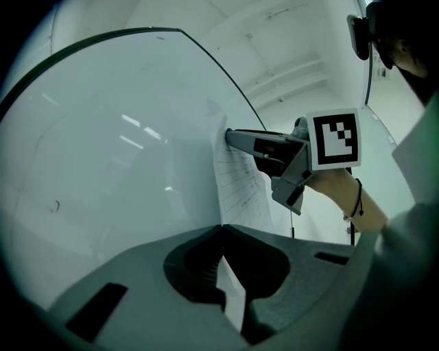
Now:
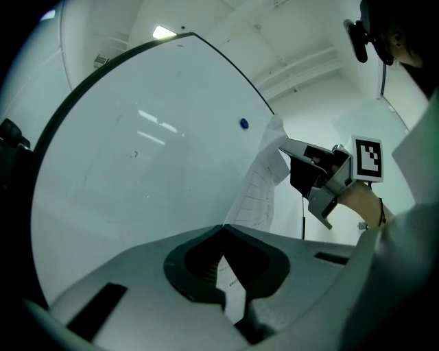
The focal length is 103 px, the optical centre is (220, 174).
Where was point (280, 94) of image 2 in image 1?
[266, 104]
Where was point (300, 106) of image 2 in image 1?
[285, 116]
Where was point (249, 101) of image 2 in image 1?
[237, 108]
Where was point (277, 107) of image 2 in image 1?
[263, 116]
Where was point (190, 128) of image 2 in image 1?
[145, 151]
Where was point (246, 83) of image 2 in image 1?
[234, 89]
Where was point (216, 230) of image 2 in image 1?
on the gripper
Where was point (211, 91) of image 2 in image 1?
[189, 93]
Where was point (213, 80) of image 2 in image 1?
[194, 80]
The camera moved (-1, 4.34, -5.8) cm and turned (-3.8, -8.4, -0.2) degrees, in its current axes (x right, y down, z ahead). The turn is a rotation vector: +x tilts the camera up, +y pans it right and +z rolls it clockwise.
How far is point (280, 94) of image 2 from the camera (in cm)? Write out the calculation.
Match in image 1: (266, 104)
Lens distortion: too large to triangulate
Estimated depth ≈ 174.5 cm
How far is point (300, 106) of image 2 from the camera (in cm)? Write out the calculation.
Match in image 1: (285, 116)
Lens distortion: too large to triangulate
Estimated depth ≈ 150.5 cm
